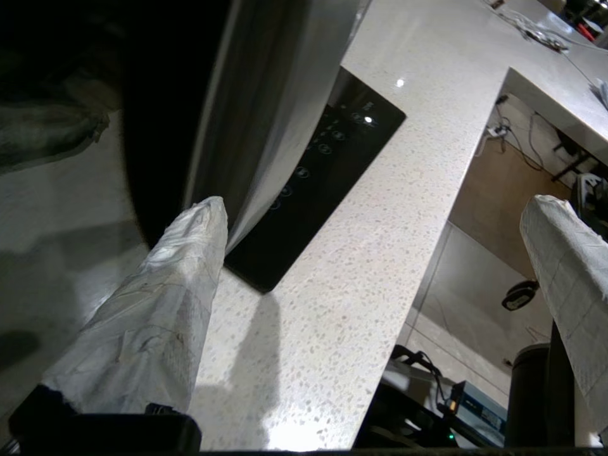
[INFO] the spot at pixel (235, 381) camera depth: 25.9 centimetres
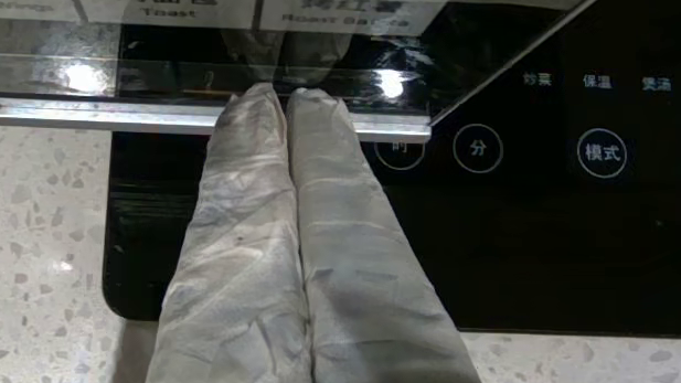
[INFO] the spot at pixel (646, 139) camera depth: 19.1 centimetres
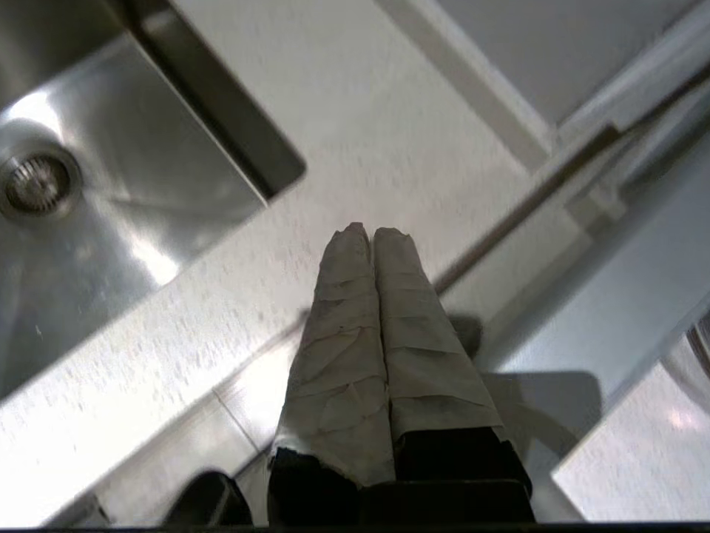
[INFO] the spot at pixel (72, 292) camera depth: 66.6 centimetres
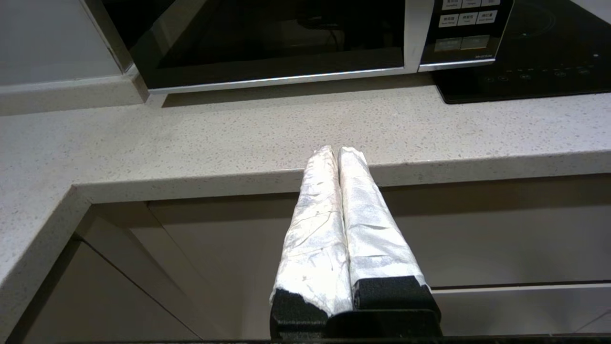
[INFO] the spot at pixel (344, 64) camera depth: 42.0 centimetres
